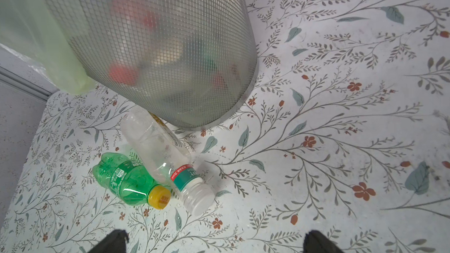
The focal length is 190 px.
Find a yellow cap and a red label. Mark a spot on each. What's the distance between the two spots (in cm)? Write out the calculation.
Yellow cap: at (160, 194), depth ≈ 27.2 cm
Red label: at (184, 167), depth ≈ 26.7 cm
Difference in the image plane ≈ 5.2 cm
Depth difference = 27.2 - 26.7 = 0.5 cm
Distance = √(difference in the image plane² + depth difference²) = √(5.2² + 0.5²) = 5.2 cm
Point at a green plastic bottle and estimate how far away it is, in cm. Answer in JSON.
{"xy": [121, 174], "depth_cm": 29.1}
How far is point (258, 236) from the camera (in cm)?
23.4
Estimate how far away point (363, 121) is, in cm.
22.9
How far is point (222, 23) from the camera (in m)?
0.204
